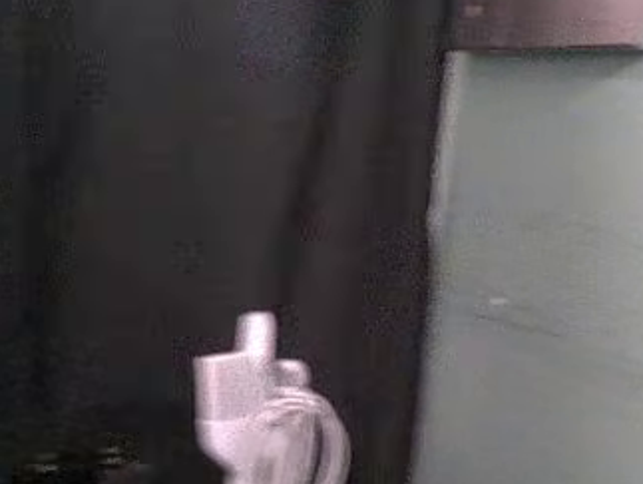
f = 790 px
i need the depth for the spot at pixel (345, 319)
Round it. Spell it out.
one hundred three centimetres
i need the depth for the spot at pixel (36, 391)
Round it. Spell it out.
ninety centimetres
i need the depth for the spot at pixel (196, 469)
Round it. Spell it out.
eighty-one centimetres
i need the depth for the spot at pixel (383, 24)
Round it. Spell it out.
ninety-seven centimetres
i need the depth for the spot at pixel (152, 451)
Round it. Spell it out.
eighty-five centimetres
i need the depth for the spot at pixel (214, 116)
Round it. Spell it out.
ninety-two centimetres
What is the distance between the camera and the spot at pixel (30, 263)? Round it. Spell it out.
eighty-six centimetres
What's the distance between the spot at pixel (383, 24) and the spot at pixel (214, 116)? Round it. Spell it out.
twenty-four centimetres
